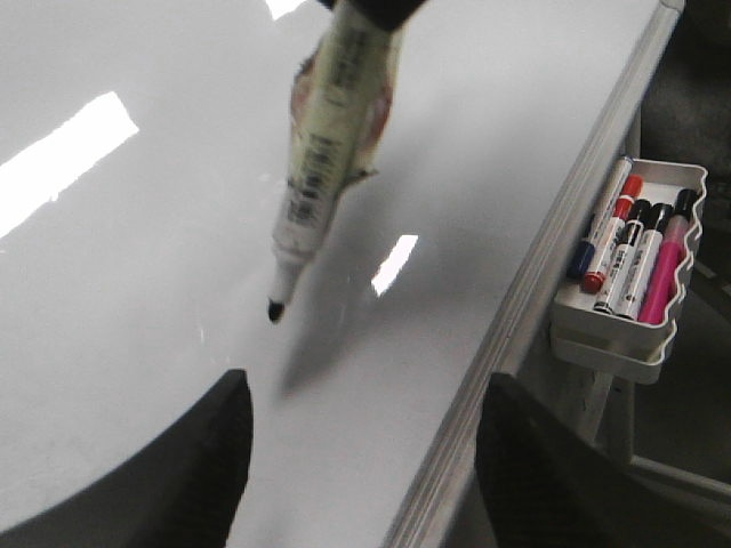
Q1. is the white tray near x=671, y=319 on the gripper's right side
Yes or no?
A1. Yes.

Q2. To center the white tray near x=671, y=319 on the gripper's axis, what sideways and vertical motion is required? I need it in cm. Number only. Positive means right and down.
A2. [23.1, 12.4]

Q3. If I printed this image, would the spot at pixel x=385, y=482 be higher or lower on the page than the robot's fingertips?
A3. Lower.

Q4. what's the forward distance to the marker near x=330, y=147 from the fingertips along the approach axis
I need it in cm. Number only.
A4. 6.1

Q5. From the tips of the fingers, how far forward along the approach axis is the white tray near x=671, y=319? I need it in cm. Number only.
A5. 27.8

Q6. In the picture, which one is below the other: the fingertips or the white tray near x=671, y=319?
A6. The fingertips.

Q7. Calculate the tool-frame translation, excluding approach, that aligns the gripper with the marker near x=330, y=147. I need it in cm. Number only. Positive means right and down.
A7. [-0.9, -4.4]

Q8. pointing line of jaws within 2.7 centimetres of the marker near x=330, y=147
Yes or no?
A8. No.

